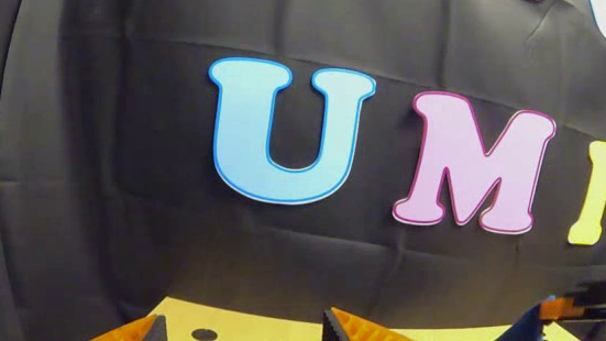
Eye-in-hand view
Range to point x=309, y=129?
25.7 inches
What's the distance from my viewpoint to point x=515, y=241?
28.7 inches
How distant is point x=17, y=167 from point x=425, y=153?
32.2 inches
